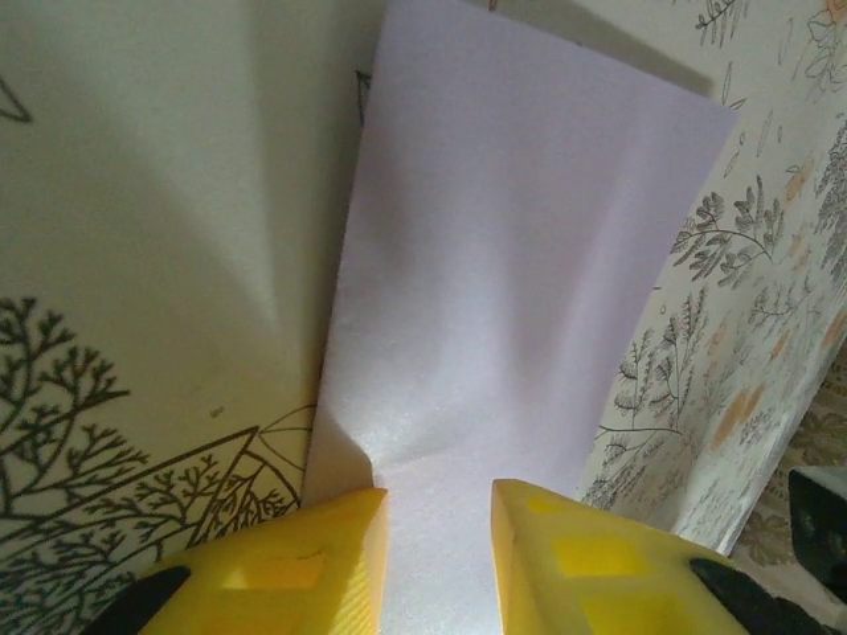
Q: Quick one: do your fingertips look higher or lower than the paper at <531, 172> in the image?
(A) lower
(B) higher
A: (A)
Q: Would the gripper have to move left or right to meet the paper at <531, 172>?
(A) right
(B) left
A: (A)
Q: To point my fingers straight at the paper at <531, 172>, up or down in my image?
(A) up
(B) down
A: (A)
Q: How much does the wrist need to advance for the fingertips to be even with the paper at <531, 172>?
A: 0.6 inches.
